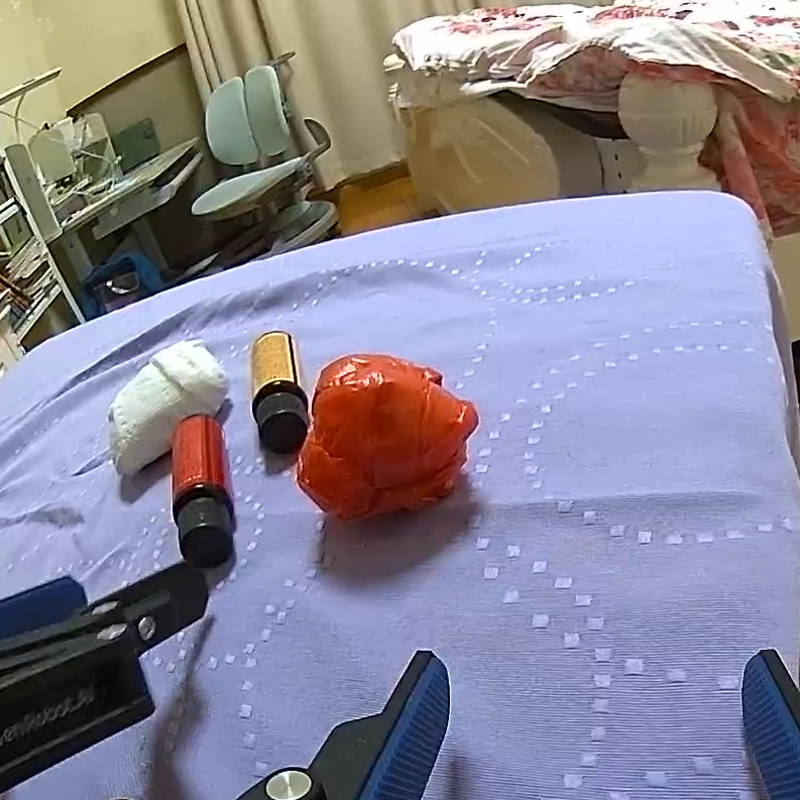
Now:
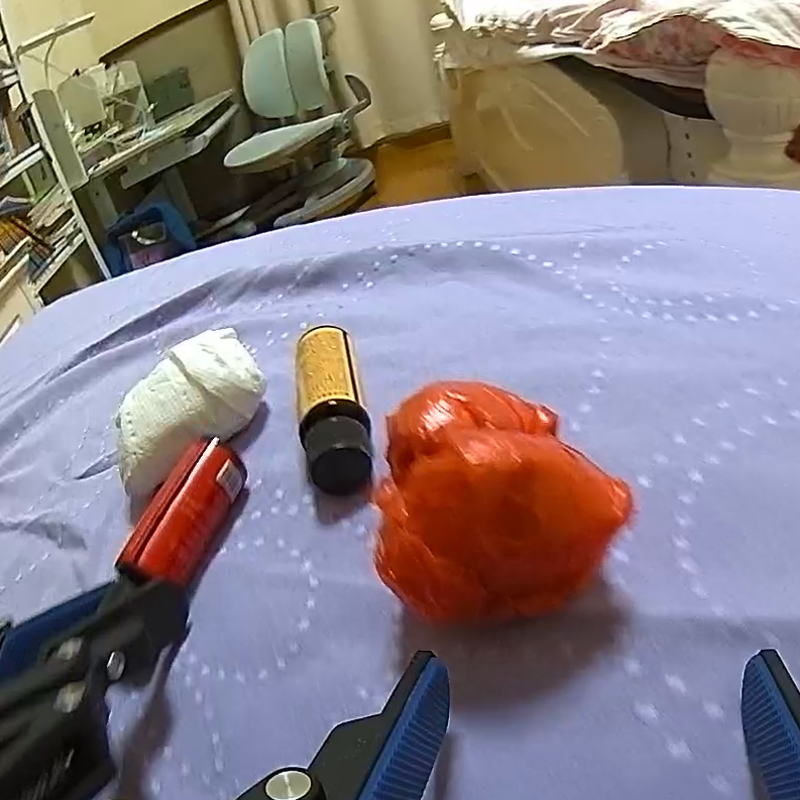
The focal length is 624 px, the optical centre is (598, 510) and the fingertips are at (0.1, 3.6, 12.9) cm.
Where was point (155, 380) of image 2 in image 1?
[140, 381]
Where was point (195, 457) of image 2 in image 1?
[174, 438]
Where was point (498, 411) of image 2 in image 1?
[389, 369]
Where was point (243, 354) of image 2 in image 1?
[211, 359]
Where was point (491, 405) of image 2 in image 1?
[386, 365]
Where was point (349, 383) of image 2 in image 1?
[290, 370]
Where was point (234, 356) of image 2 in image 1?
[203, 360]
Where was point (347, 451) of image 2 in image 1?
[286, 415]
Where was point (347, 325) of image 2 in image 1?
[293, 331]
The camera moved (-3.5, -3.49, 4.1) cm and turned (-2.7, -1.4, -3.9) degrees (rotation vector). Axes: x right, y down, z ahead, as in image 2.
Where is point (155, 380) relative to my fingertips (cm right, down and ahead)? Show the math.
Match in image 1: (140, 381)
Lens distortion: too large to triangulate
Estimated depth ≈ 17.7 cm
Right of the camera ≈ -15.7 cm
Down from the camera ≈ -4.6 cm
Offset = (right, down, depth) - fingertips = (-15.7, -4.6, 17.7) - (0.1, 3.6, 12.9) = (-15.8, -8.2, 4.8) cm
Would closing now pinch that exact spot? no
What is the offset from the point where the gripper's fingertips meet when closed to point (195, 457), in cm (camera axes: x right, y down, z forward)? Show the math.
Match in image 1: (174, 438)
Lens distortion: too large to triangulate
Estimated depth ≈ 16.6 cm
Right of the camera ≈ -12.7 cm
Down from the camera ≈ -1.7 cm
Offset = (right, down, depth) - fingertips = (-12.7, -1.7, 16.6) - (0.1, 3.6, 12.9) = (-12.8, -5.3, 3.7) cm
Would closing now pinch that exact spot? no
